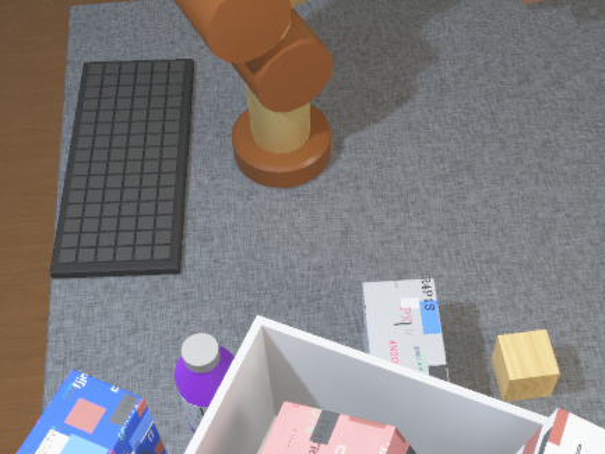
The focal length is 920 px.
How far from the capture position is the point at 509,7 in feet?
3.832

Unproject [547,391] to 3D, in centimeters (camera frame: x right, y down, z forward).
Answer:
(22.7, 15.3, 84.3)

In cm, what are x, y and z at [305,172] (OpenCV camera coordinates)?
(0.3, -5.8, 99.4)

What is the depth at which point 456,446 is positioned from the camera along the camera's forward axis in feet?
2.439

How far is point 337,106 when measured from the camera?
107.8cm

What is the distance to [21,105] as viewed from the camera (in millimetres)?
2381

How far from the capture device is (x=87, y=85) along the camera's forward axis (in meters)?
1.089

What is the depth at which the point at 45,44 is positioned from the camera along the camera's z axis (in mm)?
2511

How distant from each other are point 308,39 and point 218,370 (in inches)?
12.72

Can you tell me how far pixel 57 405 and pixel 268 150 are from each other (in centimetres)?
42.8

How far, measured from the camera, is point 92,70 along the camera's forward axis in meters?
1.103

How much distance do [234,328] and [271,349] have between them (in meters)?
0.172

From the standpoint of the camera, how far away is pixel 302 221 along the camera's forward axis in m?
0.983
